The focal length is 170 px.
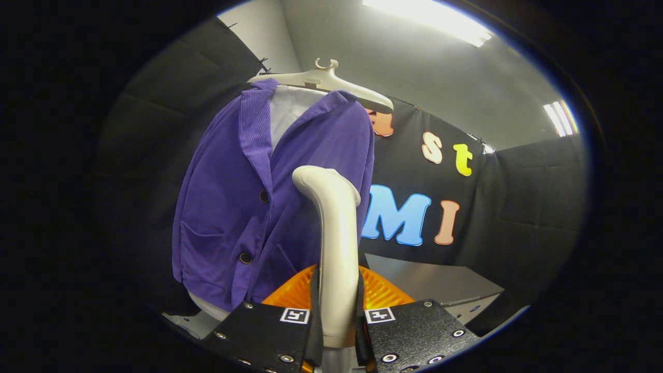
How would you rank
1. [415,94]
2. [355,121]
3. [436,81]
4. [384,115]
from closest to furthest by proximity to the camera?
[355,121] → [384,115] → [436,81] → [415,94]

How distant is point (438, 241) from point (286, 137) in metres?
0.945

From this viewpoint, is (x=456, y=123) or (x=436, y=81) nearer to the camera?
(x=436, y=81)

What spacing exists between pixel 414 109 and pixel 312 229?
3.793 feet

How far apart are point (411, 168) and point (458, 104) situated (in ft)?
8.924

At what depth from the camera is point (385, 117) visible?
89.3 centimetres

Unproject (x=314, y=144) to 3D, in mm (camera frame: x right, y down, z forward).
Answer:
(-35, -90, 259)

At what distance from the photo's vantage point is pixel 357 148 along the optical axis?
0.275 metres

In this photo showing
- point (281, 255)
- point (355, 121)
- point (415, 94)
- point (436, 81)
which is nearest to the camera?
point (281, 255)

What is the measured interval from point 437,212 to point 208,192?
3.245 feet

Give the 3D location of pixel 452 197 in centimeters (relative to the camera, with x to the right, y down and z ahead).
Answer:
(69.7, 2.9, 84.6)

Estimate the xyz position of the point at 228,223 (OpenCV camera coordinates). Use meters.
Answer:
(-0.182, 0.057, 0.241)

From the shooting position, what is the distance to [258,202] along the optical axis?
0.774 ft

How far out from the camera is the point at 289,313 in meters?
0.056

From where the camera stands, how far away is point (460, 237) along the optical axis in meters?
0.811

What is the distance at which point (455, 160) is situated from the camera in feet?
2.937

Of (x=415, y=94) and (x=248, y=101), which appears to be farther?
(x=415, y=94)

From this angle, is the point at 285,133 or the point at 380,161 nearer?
the point at 285,133

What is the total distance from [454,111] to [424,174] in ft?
9.115

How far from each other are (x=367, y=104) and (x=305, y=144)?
7.95 inches

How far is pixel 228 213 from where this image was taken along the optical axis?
0.795 ft

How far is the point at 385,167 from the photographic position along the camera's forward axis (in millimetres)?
836

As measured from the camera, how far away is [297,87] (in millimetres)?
304
